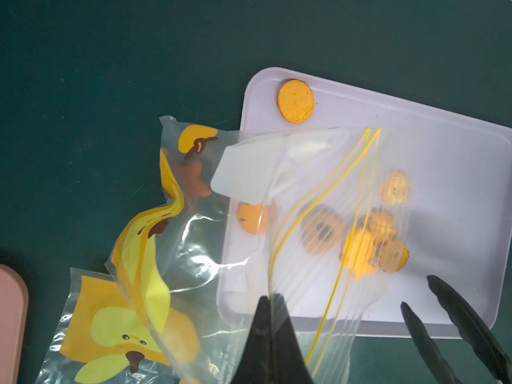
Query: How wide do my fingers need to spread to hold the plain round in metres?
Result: 0.041
